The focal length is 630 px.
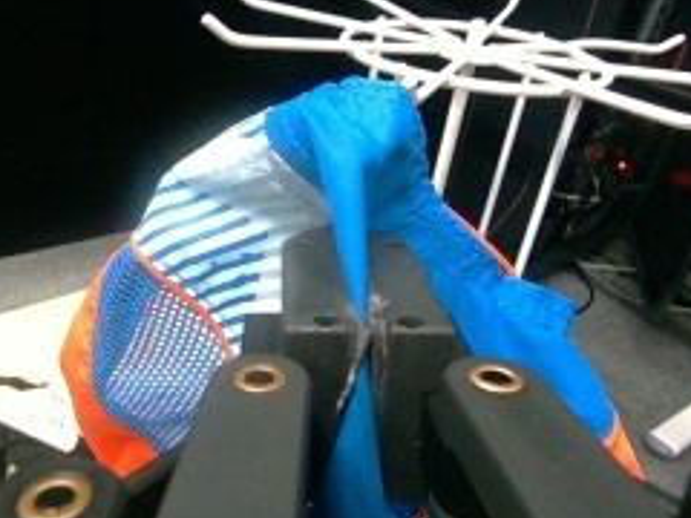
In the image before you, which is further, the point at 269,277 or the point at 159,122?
the point at 159,122

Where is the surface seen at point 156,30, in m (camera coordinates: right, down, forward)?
(-0.470, -0.571, 1.509)

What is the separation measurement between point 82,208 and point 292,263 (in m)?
1.717

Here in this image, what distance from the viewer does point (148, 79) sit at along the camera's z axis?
1.572 metres

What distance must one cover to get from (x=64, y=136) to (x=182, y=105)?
1.088ft

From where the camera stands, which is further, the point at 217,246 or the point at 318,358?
the point at 217,246

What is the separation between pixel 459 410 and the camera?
69 millimetres

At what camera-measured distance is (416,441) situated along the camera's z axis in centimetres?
8.3

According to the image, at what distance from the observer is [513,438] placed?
0.063 m

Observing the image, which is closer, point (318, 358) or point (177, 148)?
point (318, 358)

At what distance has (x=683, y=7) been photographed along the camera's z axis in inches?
70.80

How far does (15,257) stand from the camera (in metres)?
1.664

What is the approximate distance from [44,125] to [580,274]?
1.737 meters

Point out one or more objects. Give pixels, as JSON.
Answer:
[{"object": "cap", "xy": [361, 168]}]

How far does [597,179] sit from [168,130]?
1371 mm

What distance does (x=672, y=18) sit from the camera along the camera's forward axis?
71.91 inches

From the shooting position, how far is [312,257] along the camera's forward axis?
10.6 cm

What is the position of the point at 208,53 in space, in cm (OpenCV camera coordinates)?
(-36.8, -55.2, 164.1)
